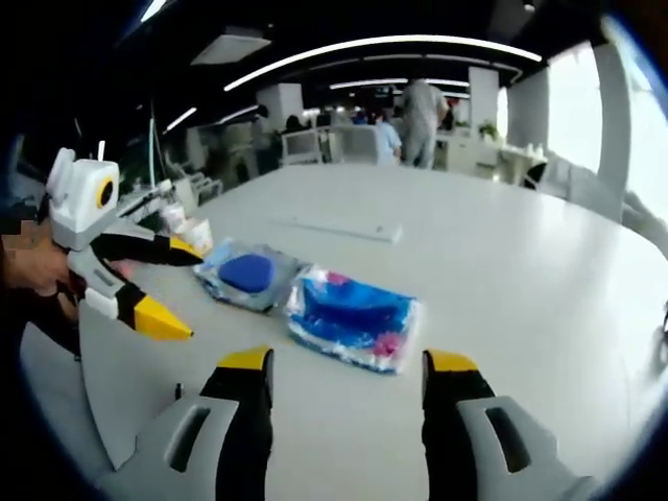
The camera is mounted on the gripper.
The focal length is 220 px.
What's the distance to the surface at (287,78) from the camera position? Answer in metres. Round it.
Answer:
approx. 4.0 metres
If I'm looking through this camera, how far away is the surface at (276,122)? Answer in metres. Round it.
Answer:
approx. 4.4 metres
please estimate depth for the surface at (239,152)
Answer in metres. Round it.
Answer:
approx. 4.1 metres
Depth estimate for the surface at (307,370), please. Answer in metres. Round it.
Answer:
approx. 0.2 metres
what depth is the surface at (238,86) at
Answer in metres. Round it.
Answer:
approx. 3.7 metres
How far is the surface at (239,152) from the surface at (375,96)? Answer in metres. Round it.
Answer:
approx. 3.1 metres
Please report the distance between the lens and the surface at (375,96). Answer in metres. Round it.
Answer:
approx. 2.6 metres
